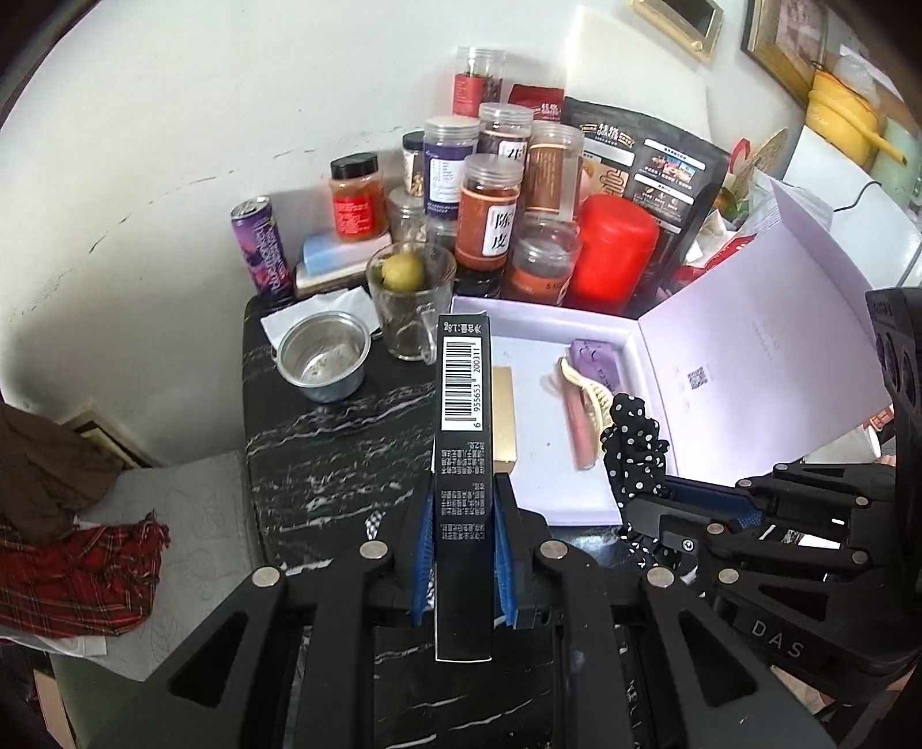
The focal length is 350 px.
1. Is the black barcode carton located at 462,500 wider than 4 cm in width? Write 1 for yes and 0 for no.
0
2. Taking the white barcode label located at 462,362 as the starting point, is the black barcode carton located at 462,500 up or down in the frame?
down
